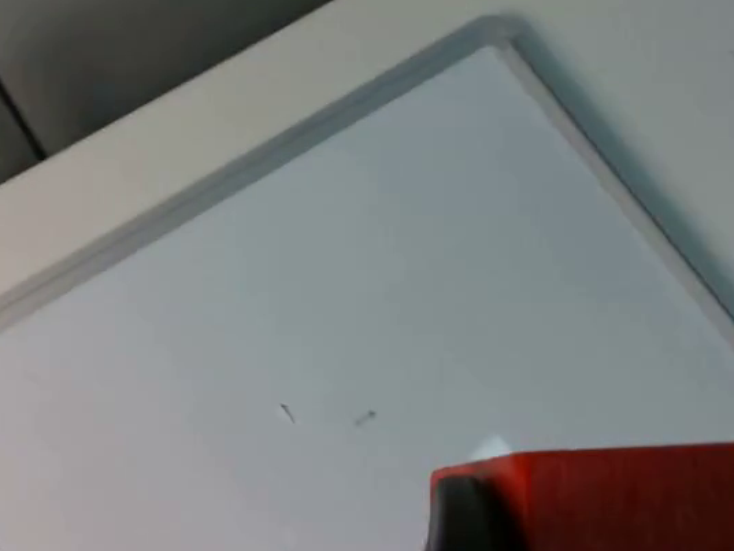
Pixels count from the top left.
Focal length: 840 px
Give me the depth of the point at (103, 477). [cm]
41.0 cm
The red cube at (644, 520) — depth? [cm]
11.1 cm
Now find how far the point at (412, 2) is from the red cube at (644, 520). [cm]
44.5 cm
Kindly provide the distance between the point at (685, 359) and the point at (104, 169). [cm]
33.0 cm
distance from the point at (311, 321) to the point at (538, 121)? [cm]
17.7 cm
